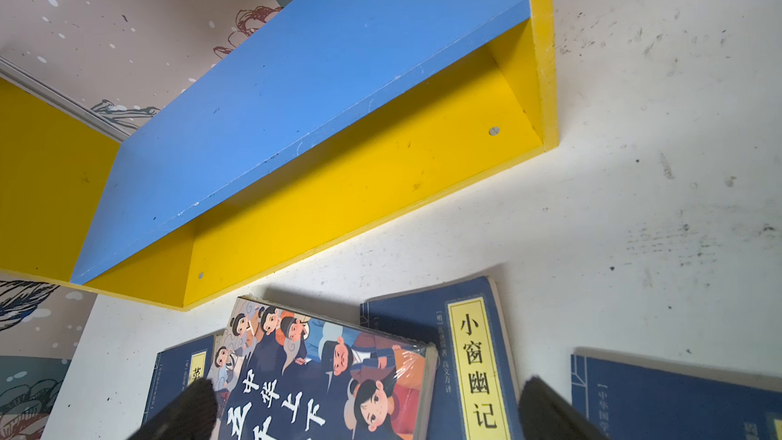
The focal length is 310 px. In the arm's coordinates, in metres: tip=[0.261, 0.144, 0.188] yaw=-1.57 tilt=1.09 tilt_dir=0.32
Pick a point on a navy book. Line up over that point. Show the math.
Navy book: pixel (717, 437)
Spot straight below the gripper: (488, 401)
Error right in the picture ≈ 0.112 m
Error up in the picture ≈ -0.018 m
Picture right, in the arm's axes = (cos(yaw), sin(yaw)) = (cos(-1.57), sin(-1.57)) = (0.001, -1.000)
Picture up, in the arm's axes = (-sin(yaw), cos(yaw)) = (1.000, 0.001)
Move = error right × picture right + error up × picture up = 0.112 × (0.001, -1.000) + (-0.018) × (1.000, 0.001) = (-0.018, -0.112) m
Target = tip + move = (0.261, 0.144) + (-0.018, -0.112) = (0.243, 0.032) m
Distance to move = √((-0.018)² + (-0.112)²) = 0.113 m
Lined up to begin with (within 0.02 m)? 0.113 ≥ 0.02, so no
